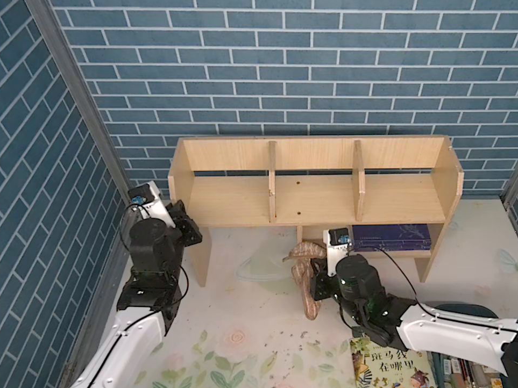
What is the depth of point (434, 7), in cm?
84.0
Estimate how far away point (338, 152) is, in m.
0.873
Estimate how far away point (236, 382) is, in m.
0.874
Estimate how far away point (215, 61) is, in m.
0.935
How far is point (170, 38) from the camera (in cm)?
89.2
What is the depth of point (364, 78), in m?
0.969
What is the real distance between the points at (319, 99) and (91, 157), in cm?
62.4
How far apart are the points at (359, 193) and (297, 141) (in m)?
0.188
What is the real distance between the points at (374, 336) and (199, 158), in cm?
52.8
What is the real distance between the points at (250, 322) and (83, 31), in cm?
76.2
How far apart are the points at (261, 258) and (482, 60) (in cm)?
73.8
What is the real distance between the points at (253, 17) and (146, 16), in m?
0.232
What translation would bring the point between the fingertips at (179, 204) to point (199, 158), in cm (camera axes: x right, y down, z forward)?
2.4, -10.5, 6.6
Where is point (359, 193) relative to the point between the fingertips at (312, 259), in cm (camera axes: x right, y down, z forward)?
9.1, -13.6, -8.8
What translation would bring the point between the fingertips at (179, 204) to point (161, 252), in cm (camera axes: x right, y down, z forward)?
3.3, 8.9, -19.2
